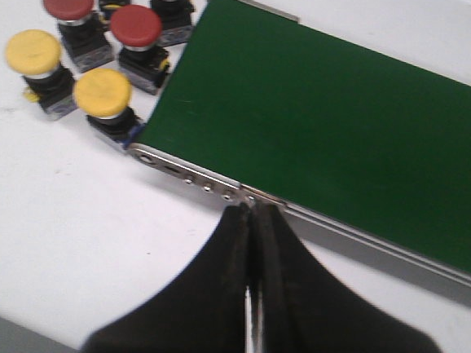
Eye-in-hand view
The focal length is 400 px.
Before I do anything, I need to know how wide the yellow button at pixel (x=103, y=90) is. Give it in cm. 3.8cm
